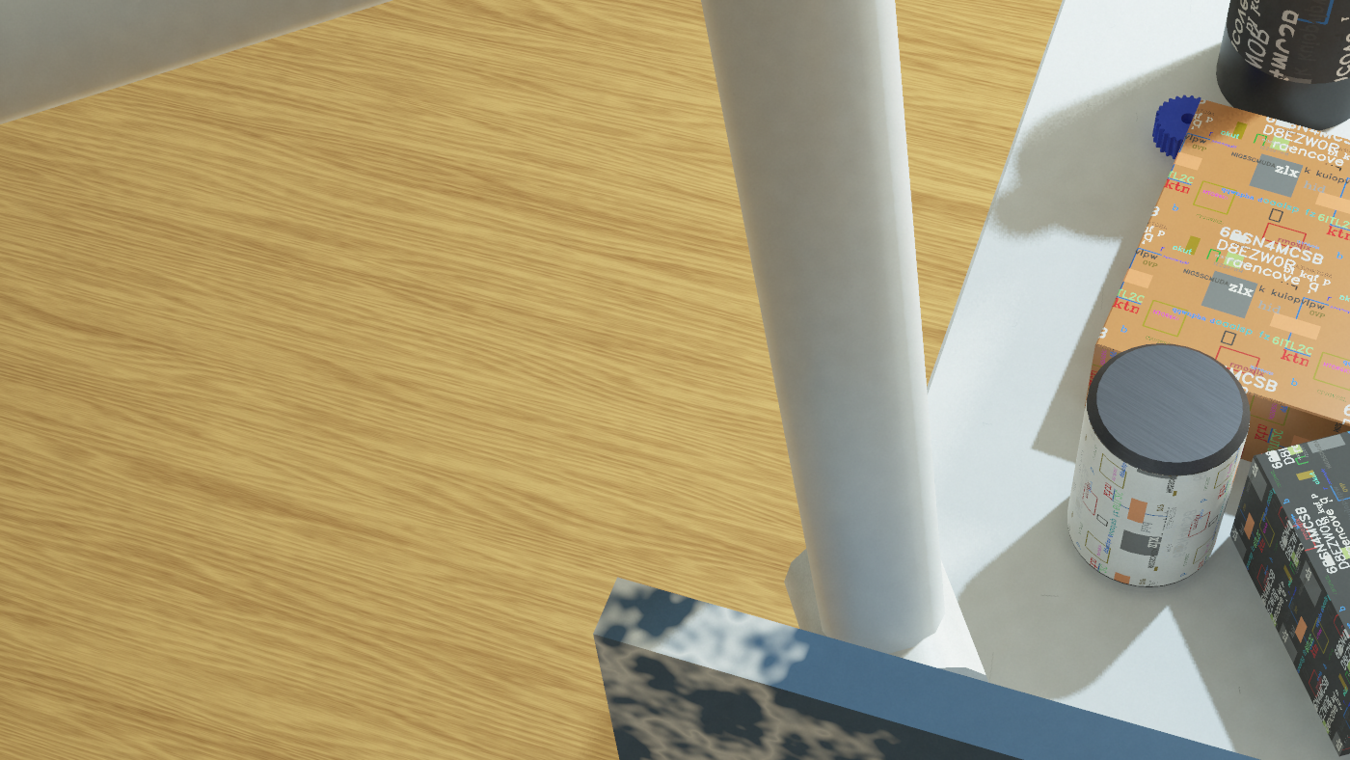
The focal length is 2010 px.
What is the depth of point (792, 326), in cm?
57.1
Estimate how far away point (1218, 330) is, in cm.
101.4
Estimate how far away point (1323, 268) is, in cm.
103.2
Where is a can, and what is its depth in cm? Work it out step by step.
Location: (1156, 463)
Edge pixels: (1078, 449), (1232, 480)
Span in pixels = sqrt((1232 - 1078)**2 + (480 - 449)**2) = 157 px
True span ~ 7.1 cm
Distance from the camera = focal length * true span / span in pixels = 2010 * 7.1 / 157 = 90.9 cm
